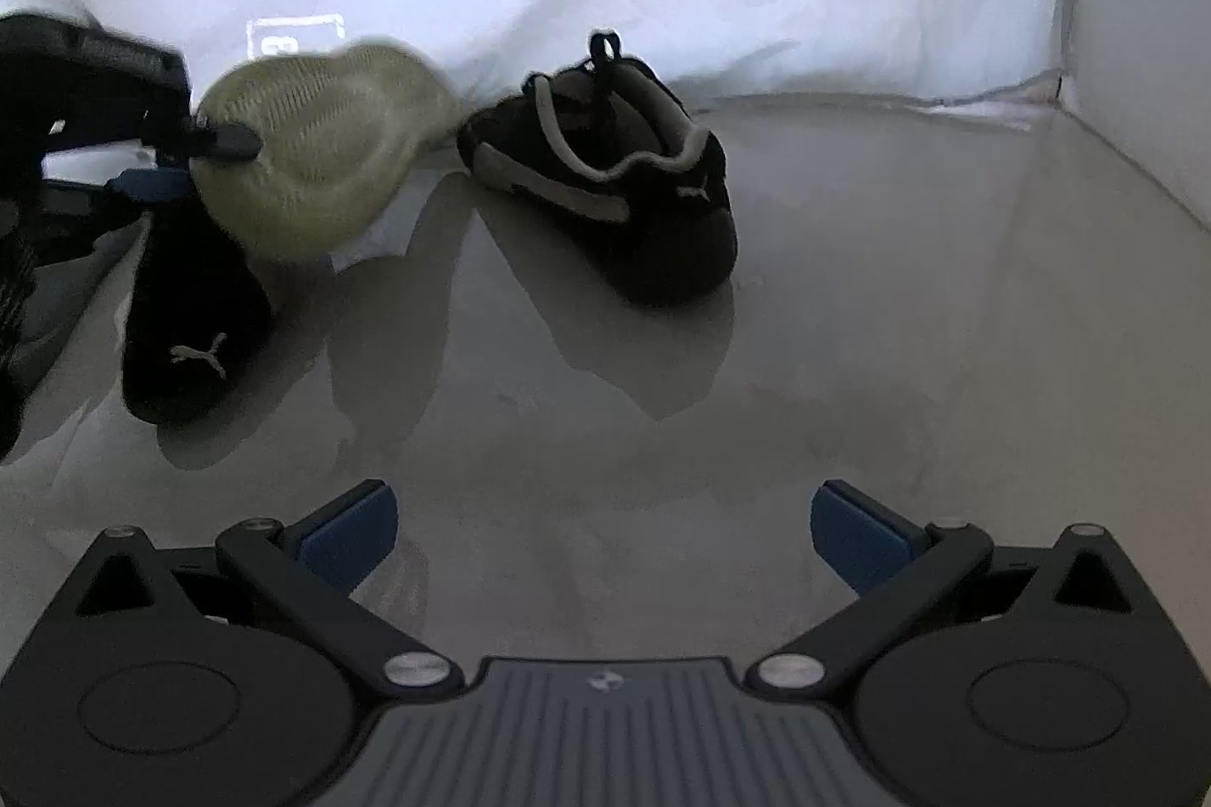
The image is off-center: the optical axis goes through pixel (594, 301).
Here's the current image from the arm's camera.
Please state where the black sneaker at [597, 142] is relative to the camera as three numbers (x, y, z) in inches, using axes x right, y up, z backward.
[-0.2, 3.7, -11.5]

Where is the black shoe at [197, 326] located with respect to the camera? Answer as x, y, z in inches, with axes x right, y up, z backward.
[-8.3, 0.3, -11.1]

